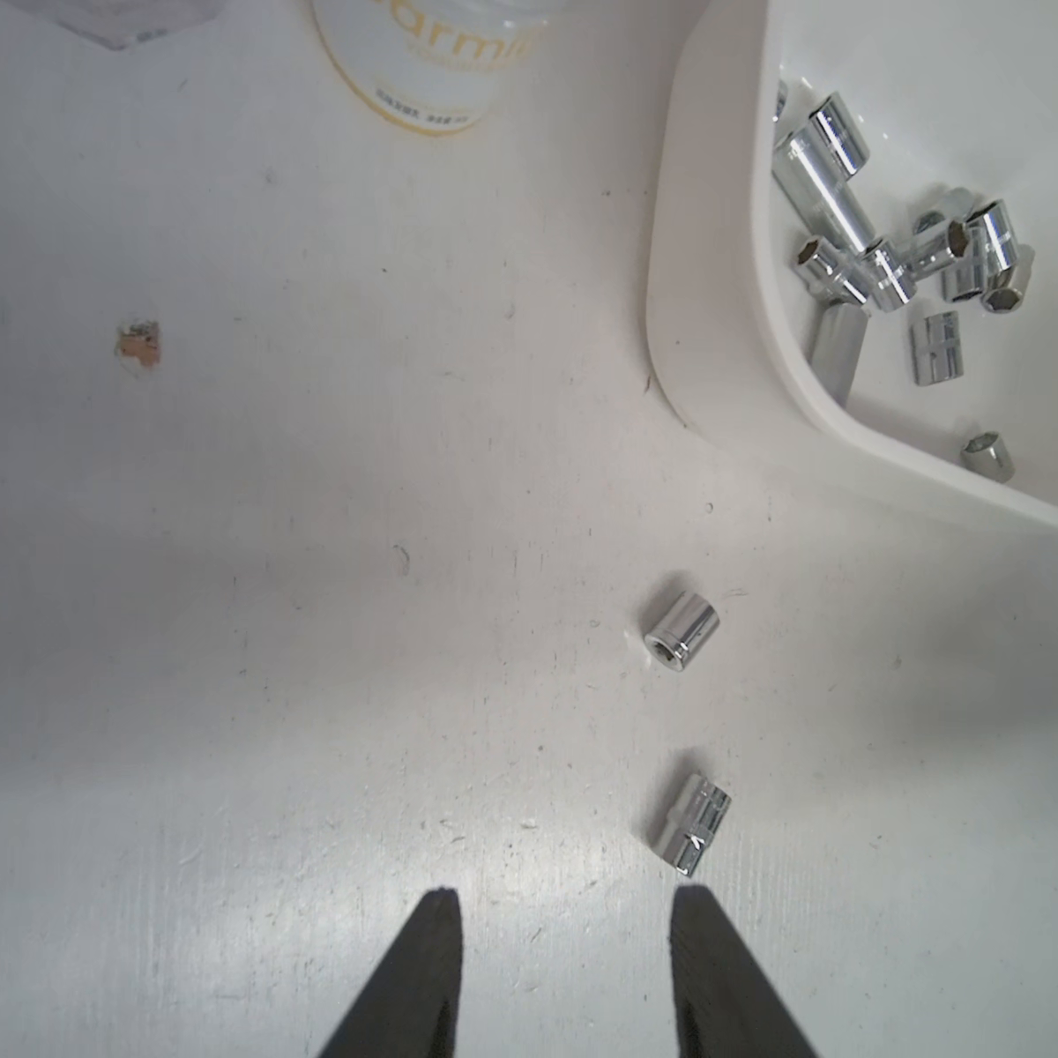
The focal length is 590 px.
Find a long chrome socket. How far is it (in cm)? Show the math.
Pixel: (808, 170)
Endpoints: (785, 139), (859, 253)
Size in pixels = sqrt((859 - 785)**2 + (253 - 139)**2) = 136 px
Real size ~ 5.3 cm
Depth = focal length * real size / size in pixels = 590 * 5.3 / 136 = 23.0 cm
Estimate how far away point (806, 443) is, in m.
0.17
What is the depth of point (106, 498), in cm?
14.4
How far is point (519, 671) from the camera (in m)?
0.19
